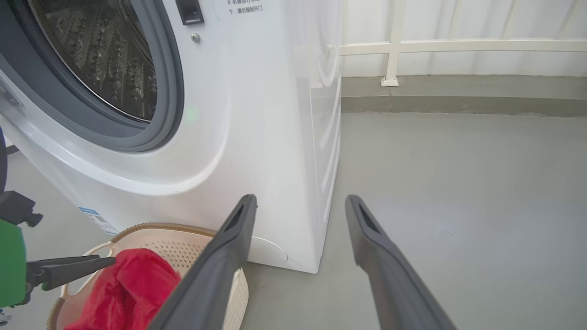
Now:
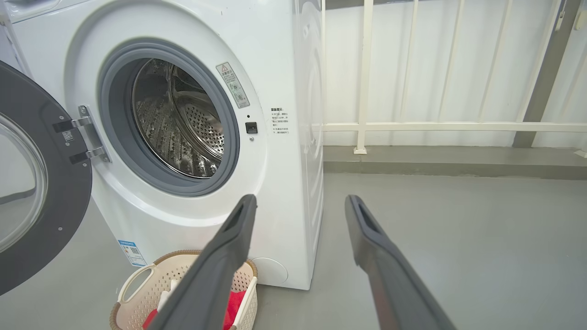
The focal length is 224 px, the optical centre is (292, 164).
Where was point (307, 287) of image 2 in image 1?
[314, 269]
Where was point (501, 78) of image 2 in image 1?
out of view
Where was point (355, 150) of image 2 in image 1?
[383, 81]
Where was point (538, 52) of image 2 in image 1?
out of view
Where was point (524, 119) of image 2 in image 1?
out of view
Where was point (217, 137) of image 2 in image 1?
hidden
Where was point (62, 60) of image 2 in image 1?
out of view
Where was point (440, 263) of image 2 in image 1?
[500, 235]
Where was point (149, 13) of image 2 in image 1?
out of view
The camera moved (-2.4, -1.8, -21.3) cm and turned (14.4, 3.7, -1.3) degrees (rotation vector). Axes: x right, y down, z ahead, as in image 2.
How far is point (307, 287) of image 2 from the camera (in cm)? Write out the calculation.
Match in image 1: (314, 269)
Lens distortion: small
With the camera's turn undone = (314, 269) rotated by (-14.4, -3.7, 1.3) degrees = (298, 348)
Disparity in y = 348 - 287 = 61 px
Pixels from centre = 348 - 164 = 184 px
Depth = (focal length × move down - pixels from centre × move ahead) / disparity = (224 × (-1.8) - 184 × (-21.3)) / 61 = (-403.2 - (-3919.2)) / 61 = 3516 / 61 = 57.6 cm
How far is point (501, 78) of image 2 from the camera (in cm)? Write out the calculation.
Match in image 1: out of view, so can't triangulate
Estimated depth ≈ 101.9 cm
